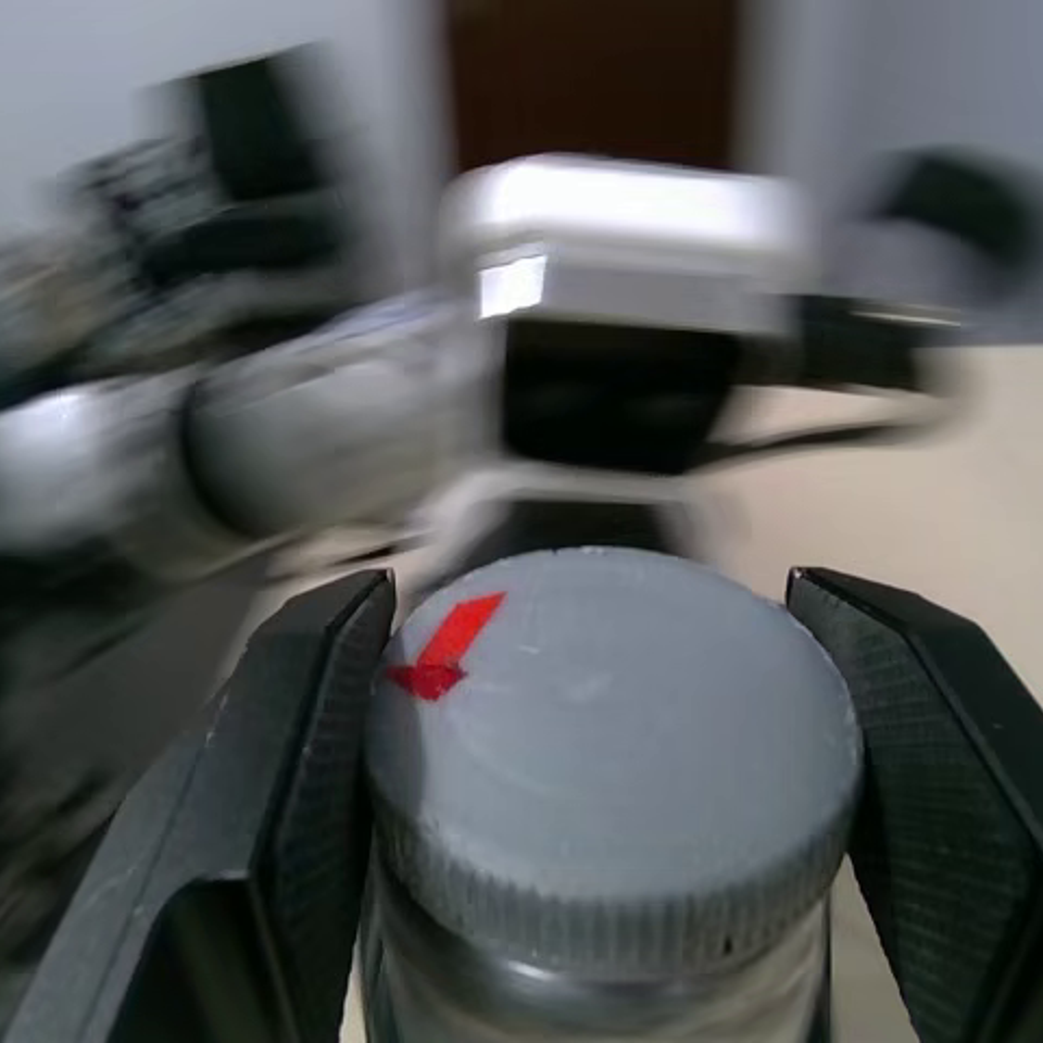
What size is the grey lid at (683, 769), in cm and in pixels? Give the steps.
Actual span ≈ 4.3 cm
Edges: (370, 733), (854, 789)
Apparent span = √((854 - 370)² + (789 - 733)²) = 487 px
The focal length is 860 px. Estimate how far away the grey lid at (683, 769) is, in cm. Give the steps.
Depth = focal length · actual span / apparent span = 860 · 4.3 / 487 = 7.6 cm
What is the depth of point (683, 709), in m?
0.077
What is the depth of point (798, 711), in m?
0.078
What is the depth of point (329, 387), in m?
0.254
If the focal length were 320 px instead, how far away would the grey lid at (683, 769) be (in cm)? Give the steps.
Depth = focal length · actual span / apparent span = 320 · 4.3 / 487 = 2.8 cm
